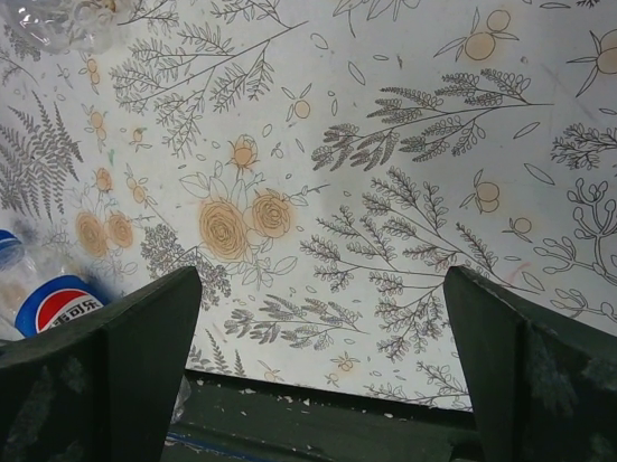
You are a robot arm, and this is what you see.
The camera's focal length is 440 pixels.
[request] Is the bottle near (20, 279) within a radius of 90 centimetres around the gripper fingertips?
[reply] Yes
